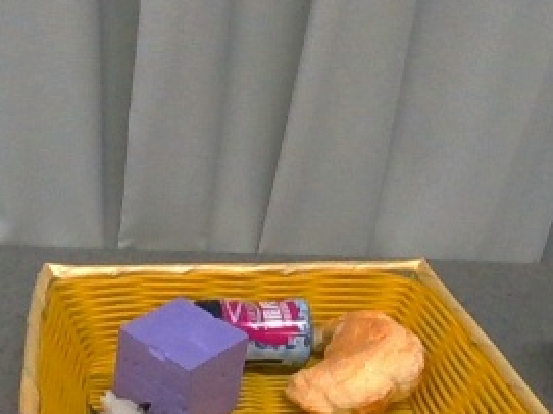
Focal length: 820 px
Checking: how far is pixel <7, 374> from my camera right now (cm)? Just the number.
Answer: 52.7
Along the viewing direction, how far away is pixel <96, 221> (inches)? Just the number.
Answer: 27.4
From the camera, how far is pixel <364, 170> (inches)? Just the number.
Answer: 28.1
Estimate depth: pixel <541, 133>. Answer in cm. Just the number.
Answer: 73.7
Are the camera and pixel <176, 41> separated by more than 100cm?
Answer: No
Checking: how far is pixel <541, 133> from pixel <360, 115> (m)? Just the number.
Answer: 0.162
